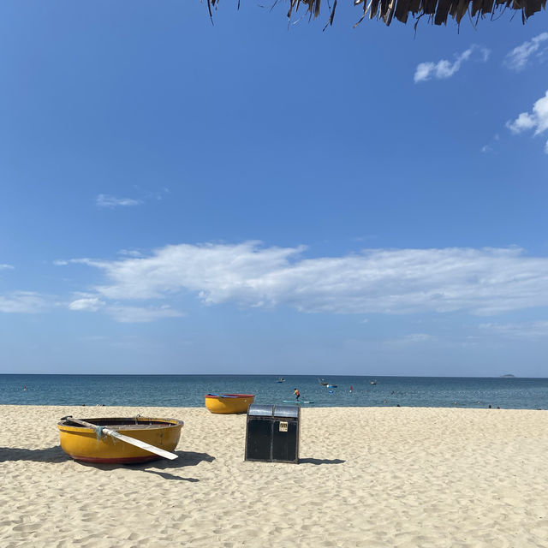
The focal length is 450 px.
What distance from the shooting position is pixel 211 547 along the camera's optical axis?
16.5ft

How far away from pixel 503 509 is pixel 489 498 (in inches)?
22.0

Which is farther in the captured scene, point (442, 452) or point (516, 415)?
point (516, 415)

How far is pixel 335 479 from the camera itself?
8.50 m

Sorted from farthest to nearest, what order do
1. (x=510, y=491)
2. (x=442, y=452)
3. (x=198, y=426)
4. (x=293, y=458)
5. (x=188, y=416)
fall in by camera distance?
(x=188, y=416)
(x=198, y=426)
(x=442, y=452)
(x=293, y=458)
(x=510, y=491)

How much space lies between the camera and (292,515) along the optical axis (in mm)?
6211

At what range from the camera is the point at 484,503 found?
275 inches

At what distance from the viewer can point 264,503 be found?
677 centimetres

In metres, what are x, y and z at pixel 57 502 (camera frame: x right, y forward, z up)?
(-3.16, 6.56, -3.33)

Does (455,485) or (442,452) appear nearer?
(455,485)

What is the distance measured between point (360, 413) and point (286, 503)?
16.3 metres

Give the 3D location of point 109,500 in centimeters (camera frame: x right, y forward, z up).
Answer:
(-247, 673, -339)

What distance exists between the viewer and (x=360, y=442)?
13.2 meters

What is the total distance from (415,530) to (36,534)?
4604 millimetres

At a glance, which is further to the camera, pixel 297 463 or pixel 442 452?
pixel 442 452

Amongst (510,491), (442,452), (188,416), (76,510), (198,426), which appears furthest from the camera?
(188,416)

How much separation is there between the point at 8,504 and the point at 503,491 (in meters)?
7.75

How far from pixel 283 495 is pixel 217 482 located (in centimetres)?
145

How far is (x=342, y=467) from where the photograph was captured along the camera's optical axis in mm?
9656

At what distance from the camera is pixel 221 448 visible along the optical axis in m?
11.7

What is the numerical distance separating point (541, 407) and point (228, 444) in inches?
1782

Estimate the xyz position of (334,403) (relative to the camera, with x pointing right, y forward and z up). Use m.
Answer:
(5.94, 44.19, -12.76)

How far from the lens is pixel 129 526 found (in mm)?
5617
